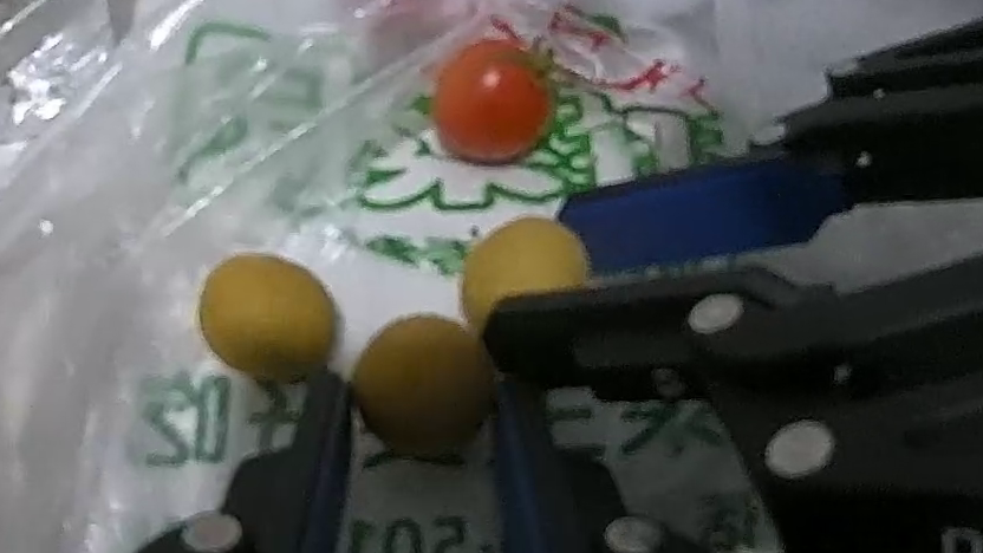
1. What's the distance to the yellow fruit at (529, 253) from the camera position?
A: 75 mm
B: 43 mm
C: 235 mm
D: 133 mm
D
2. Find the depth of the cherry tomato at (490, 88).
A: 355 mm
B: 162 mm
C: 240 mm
B
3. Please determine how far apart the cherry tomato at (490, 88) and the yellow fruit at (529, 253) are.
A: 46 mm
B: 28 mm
A
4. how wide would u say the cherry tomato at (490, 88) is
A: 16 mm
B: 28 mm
B
